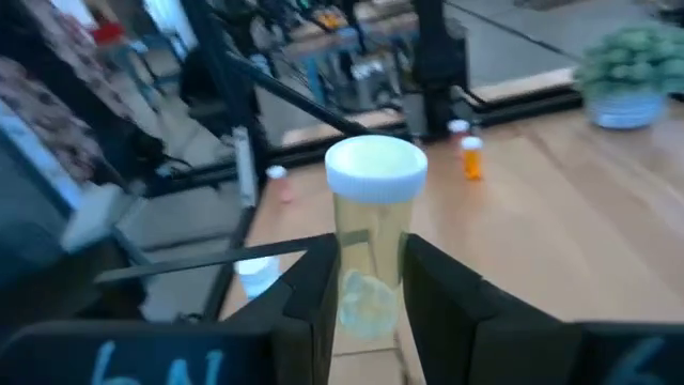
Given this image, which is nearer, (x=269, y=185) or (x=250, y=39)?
(x=269, y=185)

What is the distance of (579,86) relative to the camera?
515mm

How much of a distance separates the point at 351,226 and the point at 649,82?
58.0cm

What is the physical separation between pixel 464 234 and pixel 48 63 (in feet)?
2.341

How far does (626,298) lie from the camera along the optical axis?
313 mm

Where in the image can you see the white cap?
(375, 166)

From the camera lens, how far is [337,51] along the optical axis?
5.887 feet

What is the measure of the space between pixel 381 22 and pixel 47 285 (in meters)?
1.759

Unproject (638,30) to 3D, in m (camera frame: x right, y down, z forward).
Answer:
(0.411, -0.219, 0.469)

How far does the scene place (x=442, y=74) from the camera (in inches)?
23.57

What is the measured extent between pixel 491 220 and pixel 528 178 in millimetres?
106

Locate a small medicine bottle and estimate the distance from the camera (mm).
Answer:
(374,231), 90 mm

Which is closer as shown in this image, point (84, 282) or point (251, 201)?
point (251, 201)

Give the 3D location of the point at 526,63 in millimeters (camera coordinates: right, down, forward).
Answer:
(1532, -1037, 2809)

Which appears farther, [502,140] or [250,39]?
[250,39]

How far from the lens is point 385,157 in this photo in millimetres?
90

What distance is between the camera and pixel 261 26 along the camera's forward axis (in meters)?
1.872

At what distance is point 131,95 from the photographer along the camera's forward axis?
3.883 meters

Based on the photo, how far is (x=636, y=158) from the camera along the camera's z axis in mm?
462
